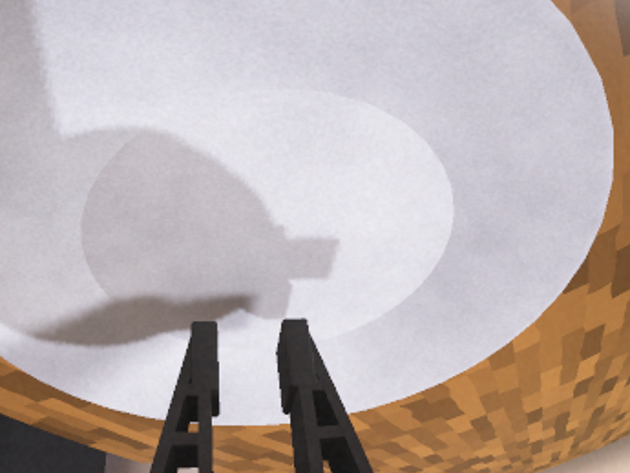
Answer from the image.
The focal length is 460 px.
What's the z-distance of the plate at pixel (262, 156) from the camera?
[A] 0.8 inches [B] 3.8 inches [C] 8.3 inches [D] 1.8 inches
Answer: B
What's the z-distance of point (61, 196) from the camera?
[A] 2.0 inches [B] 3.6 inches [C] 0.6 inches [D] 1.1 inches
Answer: B
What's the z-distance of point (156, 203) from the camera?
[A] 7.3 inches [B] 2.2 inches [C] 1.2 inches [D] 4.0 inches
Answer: D
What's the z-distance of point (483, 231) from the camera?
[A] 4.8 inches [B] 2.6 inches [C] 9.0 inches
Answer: A
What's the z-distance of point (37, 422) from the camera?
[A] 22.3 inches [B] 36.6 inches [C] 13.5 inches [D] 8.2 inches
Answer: D
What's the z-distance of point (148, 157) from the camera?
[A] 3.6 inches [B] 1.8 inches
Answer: A
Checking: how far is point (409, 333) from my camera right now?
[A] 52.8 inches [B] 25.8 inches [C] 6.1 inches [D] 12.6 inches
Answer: C
